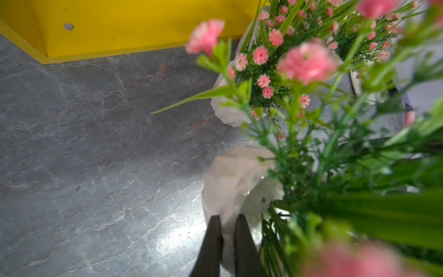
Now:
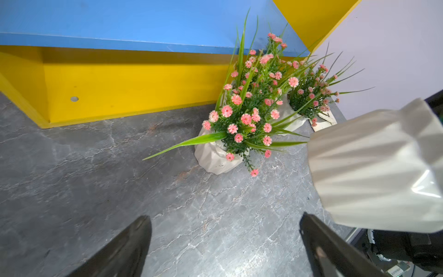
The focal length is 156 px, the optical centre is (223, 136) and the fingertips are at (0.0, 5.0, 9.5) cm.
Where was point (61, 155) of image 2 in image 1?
[69, 96]
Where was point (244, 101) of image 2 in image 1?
[283, 41]
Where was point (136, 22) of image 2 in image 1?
out of view
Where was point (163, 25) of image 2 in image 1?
out of view
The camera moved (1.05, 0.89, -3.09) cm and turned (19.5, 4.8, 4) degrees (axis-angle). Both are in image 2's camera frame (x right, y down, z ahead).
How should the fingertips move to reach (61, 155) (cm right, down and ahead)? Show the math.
In image 1: (69, 96)
Lens distortion: small
With the camera's turn undone = (69, 96) rotated by (-19.5, -4.8, -4) degrees = (43, 161)
Shift in x = 43 − 61 = -18 px
Pixels from centre = 43 − 223 = -180 px
Depth = (focal length × move right − pixels from centre × move ahead) ÷ shift = (156 × 1.05 − (-180) × (-3.09)) ÷ (-18) = (163.8 − 556.2) ÷ (-18) = -392.4 ÷ (-18) = 21.8 cm
Right of the camera ≈ -22.8 cm
Down from the camera ≈ 2.4 cm
Offset = (right, down, depth) − fingertips = (-22.8, 2.4, 21.8) − (0.0, 5.0, 9.5) = (-22.8, -2.6, 12.3) cm
Between the fingers? no
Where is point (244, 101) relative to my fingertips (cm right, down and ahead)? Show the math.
In image 1: (283, 41)
Lens distortion: small
With the camera's turn undone = (283, 41) rotated by (-19.5, -4.8, -4) degrees = (258, 102)
Shift in x = 258 − 244 = 14 px
Pixels from centre = 258 − 223 = 35 px
Depth = (focal length × move right − pixels from centre × move ahead) ÷ shift = (156 × 1.05 − 35 × (-3.09)) ÷ 14 = (163.8 − (-108.15)) ÷ 14 = 271.95 ÷ 14 = 19.4 cm
Right of the camera ≈ 2.6 cm
Down from the camera ≈ -4.0 cm
Offset = (right, down, depth) − fingertips = (2.6, -4.0, 19.4) − (0.0, 5.0, 9.5) = (2.6, -9.0, 9.9) cm
Between the fingers? no
